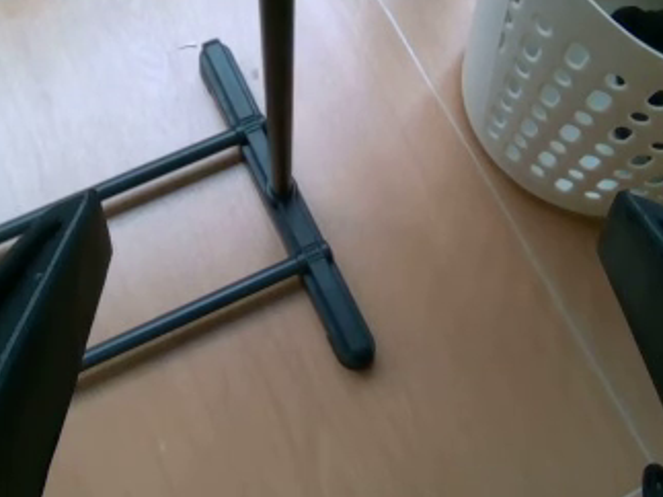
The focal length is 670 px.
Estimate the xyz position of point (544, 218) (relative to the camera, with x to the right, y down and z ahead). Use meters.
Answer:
(0.255, -0.036, 0.814)

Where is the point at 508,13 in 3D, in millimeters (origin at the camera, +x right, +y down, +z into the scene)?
(156, -209, 597)

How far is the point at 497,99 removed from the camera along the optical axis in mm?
698

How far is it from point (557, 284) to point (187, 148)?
0.458 meters

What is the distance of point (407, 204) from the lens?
0.810 meters

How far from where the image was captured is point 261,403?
2.367 ft

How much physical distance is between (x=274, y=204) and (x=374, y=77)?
0.226m

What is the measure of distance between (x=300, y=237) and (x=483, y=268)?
217mm

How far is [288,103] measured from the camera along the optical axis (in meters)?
0.580

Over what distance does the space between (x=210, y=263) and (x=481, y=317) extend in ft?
1.032

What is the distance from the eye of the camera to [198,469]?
0.695 meters

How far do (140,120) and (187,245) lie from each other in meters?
0.173

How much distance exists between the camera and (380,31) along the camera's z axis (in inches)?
34.68

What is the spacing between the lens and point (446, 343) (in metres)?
0.755

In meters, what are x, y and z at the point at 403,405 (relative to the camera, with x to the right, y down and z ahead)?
(0.076, 0.170, 0.729)

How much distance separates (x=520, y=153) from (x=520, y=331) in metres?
0.200

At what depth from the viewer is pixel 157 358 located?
0.731 metres

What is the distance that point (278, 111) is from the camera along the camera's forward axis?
0.583m
